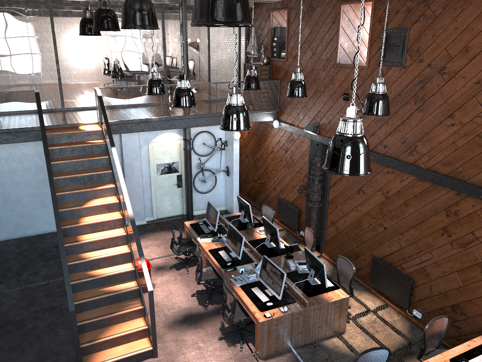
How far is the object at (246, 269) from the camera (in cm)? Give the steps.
Opposite edges: (237, 269), (252, 266)
Physical span ~ 30.7 cm
Span in pixels = sqrt((252 - 237)**2 + (269 - 266)**2) = 15 px
Focal length ~ 420 px
Distance = focal length * physical span / span in pixels = 420 * 30.7 / 15 = 859.6 cm
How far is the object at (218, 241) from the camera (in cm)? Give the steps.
Opposite edges: (211, 240), (225, 241)
Physical span ~ 30.8 cm
Span in pixels = sqrt((225 - 211)**2 + (241 - 240)**2) = 14 px
Distance = focal length * physical span / span in pixels = 420 * 30.8 / 14 = 924.0 cm
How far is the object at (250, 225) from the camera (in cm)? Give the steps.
Opposite edges: (253, 219), (252, 232)
Physical span ~ 31.7 cm
Span in pixels = sqrt((253 - 252)**2 + (232 - 219)**2) = 13 px
Distance = focal length * physical span / span in pixels = 420 * 31.7 / 13 = 1024.2 cm
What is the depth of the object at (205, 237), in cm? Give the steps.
Opposite edges: (197, 238), (212, 237)
Physical span ~ 34.4 cm
Span in pixels = sqrt((212 - 197)**2 + (238 - 237)**2) = 15 px
Distance = focal length * physical span / span in pixels = 420 * 34.4 / 15 = 963.2 cm
